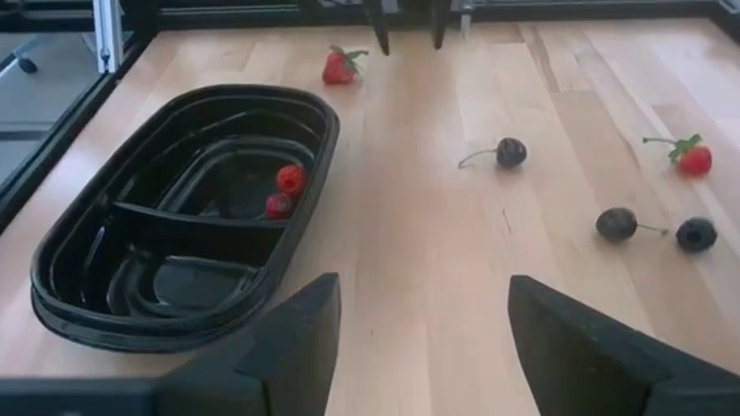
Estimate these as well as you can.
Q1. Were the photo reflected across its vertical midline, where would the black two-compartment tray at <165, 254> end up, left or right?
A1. right

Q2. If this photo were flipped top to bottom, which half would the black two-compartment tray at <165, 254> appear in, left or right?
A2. left

